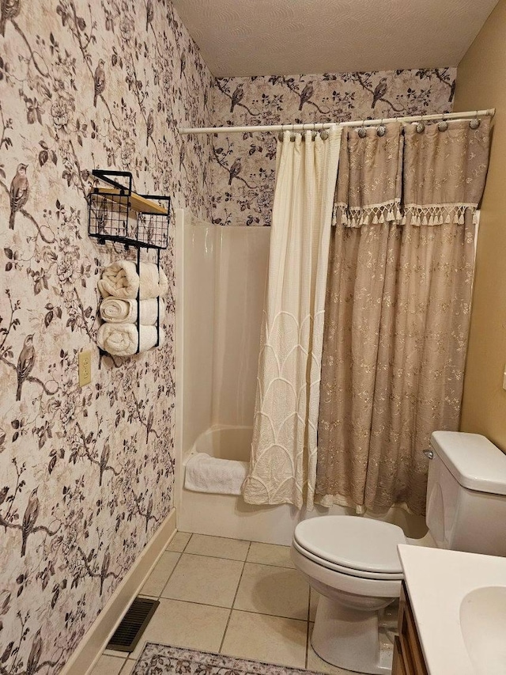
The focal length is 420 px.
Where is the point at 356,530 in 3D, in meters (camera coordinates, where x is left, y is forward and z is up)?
(-0.41, 1.68, -0.77)

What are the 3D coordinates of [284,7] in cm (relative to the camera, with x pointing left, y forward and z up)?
(-15, 198, 155)

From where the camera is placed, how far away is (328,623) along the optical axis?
1614mm

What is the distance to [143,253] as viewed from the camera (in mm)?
1831

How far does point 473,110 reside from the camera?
2.11 metres

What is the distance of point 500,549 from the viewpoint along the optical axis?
4.54ft

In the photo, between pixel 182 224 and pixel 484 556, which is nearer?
pixel 484 556

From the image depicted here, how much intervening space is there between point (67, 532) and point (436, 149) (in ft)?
7.01

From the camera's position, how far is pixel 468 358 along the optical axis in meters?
1.97

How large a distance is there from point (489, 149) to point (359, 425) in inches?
54.2

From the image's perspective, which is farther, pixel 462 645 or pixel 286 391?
pixel 286 391

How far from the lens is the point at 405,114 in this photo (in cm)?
252

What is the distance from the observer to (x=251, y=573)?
206 cm

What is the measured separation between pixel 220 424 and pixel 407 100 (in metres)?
2.34

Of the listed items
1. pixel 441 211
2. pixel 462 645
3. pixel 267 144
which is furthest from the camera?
pixel 267 144

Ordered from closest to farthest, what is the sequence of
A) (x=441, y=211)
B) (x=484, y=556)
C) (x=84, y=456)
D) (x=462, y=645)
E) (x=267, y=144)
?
(x=462, y=645) < (x=484, y=556) < (x=84, y=456) < (x=441, y=211) < (x=267, y=144)

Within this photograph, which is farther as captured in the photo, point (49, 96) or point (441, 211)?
point (441, 211)

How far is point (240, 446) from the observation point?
285 centimetres

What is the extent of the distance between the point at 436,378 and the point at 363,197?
0.92 meters

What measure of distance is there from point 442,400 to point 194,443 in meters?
1.42

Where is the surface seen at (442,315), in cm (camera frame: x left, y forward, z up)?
(-89, 199, 10)

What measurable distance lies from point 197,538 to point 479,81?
8.97 feet

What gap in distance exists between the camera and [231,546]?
2.27 metres
